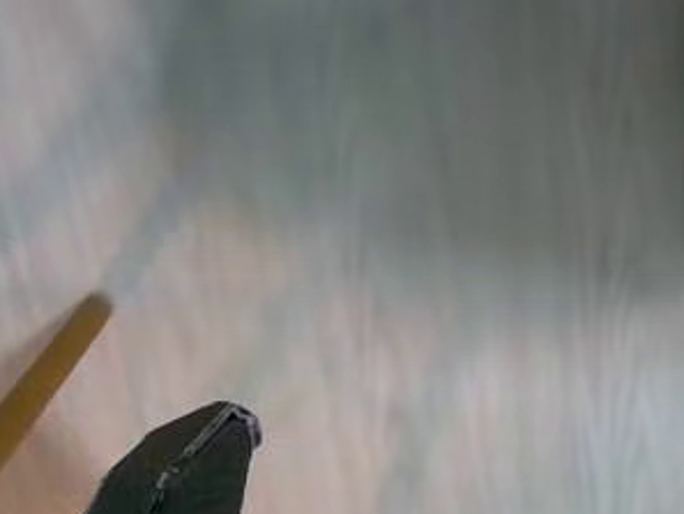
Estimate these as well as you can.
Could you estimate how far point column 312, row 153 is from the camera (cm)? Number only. 62.8
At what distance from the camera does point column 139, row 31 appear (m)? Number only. 0.639
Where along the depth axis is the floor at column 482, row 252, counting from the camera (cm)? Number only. 61.6
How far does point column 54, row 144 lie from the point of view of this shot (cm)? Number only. 67.1
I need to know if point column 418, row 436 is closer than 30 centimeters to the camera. Nope.
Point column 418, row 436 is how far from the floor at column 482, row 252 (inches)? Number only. 5.9
